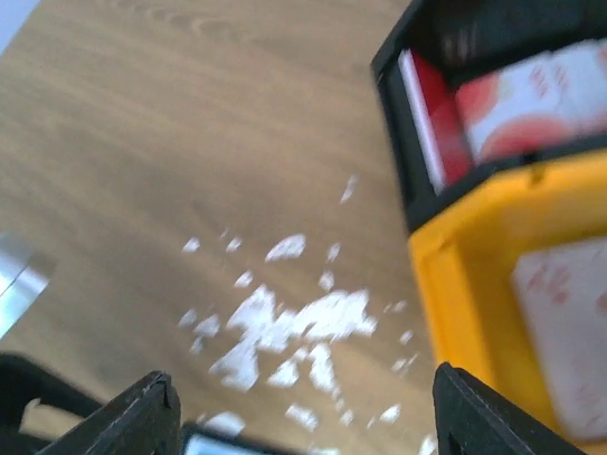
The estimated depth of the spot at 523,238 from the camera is 9 inches.
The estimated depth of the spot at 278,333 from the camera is 11 inches.
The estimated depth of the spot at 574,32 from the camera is 10 inches.
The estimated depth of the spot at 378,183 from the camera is 11 inches.
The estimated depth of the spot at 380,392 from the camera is 9 inches.
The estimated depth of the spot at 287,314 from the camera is 11 inches.
